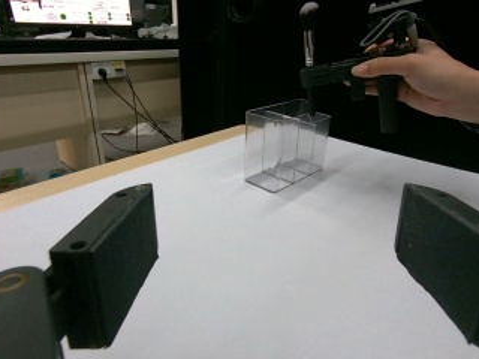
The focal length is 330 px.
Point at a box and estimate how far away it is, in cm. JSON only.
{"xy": [285, 132], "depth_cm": 41.2}
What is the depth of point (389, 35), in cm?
38.7
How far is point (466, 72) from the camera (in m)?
0.353
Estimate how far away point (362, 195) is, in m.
0.447
